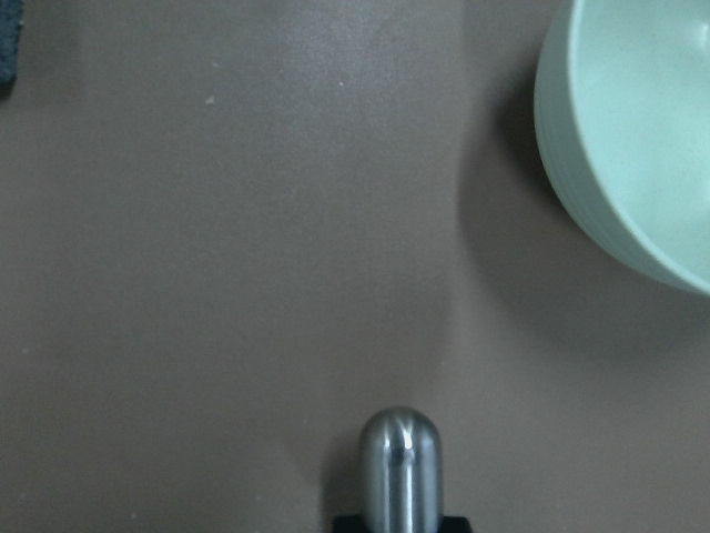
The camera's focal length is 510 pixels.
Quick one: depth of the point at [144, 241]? 171 mm.
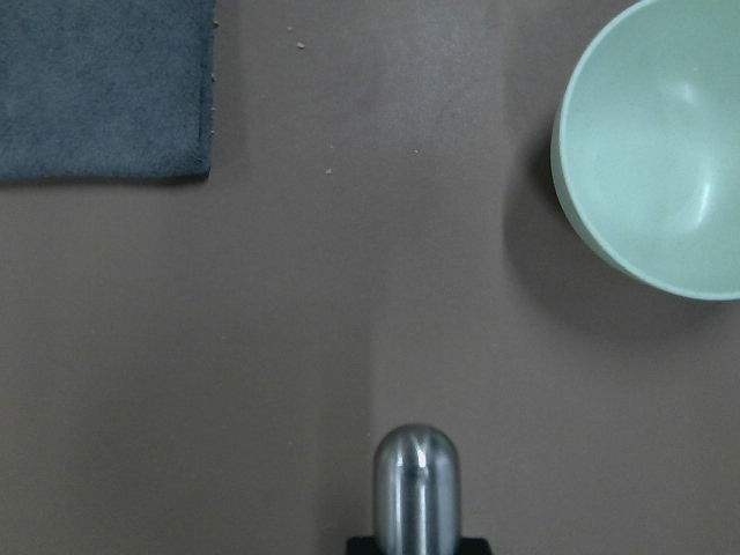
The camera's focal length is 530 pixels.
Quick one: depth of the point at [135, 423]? 272 mm.
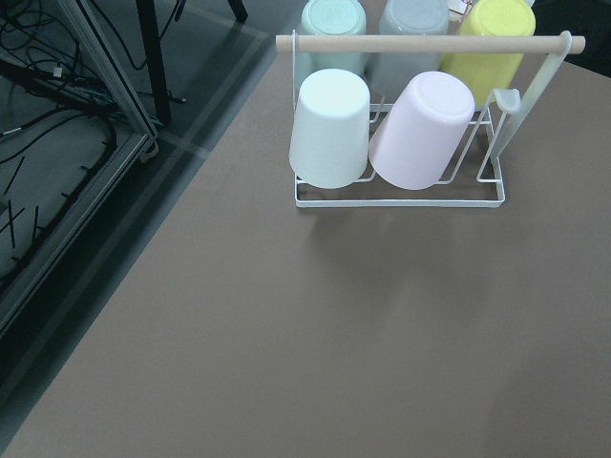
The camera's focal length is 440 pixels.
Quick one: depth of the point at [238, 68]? 1679 mm.
